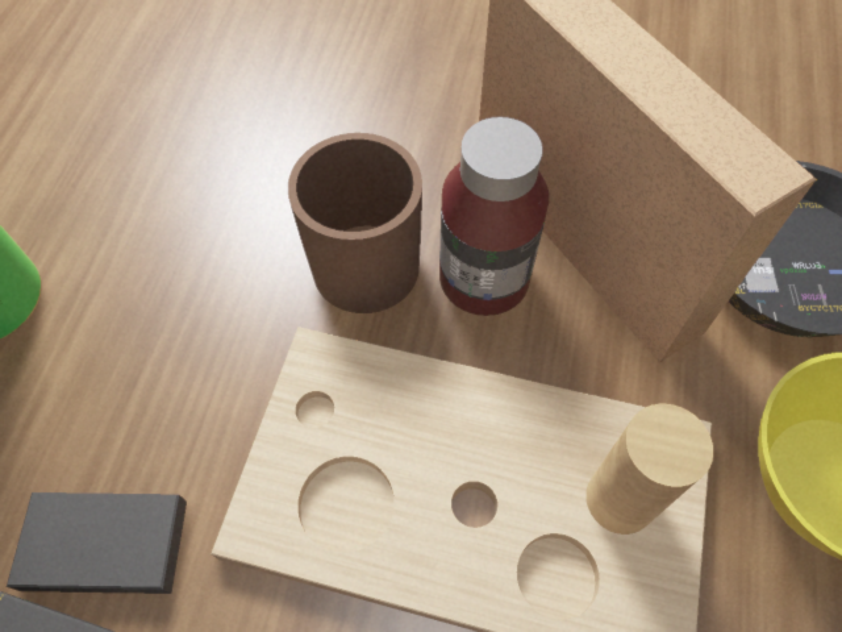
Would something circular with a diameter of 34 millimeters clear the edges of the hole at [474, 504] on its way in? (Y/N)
N.
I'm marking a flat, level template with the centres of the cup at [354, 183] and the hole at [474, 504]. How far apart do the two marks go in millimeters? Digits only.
127
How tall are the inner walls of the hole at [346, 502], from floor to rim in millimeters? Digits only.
7
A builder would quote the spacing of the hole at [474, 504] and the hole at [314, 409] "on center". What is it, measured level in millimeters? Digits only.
77
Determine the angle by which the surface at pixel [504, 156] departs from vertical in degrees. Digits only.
90
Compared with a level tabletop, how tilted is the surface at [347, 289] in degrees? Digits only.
88
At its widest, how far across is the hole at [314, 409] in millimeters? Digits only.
16
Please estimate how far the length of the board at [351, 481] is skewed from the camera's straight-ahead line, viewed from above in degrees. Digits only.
75
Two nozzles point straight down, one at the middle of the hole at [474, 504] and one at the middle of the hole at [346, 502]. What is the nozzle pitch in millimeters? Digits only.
50
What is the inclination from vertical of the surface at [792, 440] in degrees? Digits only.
90
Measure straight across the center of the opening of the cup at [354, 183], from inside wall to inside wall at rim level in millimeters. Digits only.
48
